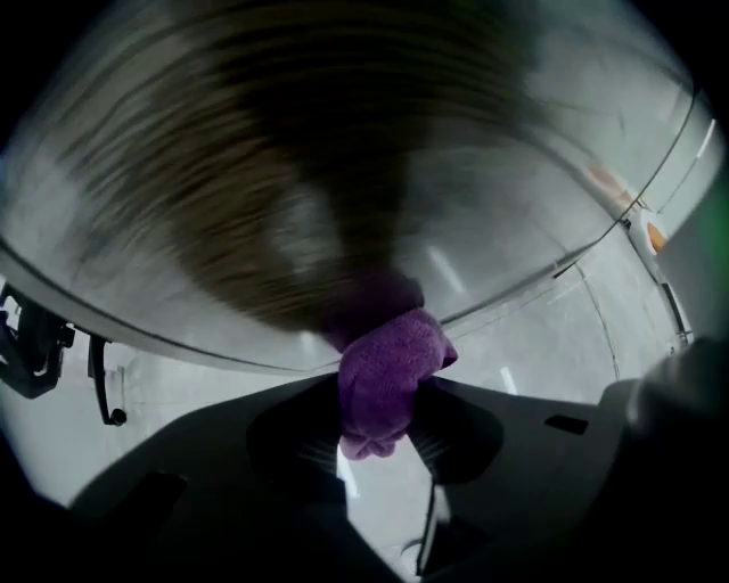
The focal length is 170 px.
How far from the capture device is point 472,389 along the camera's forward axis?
6.2 centimetres

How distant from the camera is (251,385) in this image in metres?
0.33

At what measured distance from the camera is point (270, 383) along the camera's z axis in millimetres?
336

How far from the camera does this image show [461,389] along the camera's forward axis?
6.4 centimetres

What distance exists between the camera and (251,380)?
1.106ft
